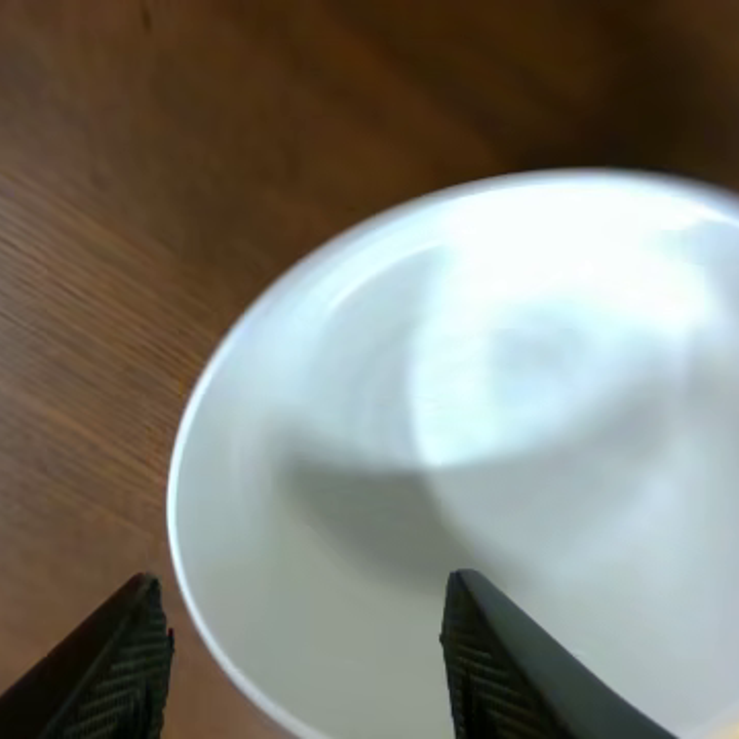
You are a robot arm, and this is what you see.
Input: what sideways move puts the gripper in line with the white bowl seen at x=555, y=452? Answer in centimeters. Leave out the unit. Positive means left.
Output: -5.7
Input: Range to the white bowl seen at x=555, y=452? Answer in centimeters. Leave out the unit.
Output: 15.3
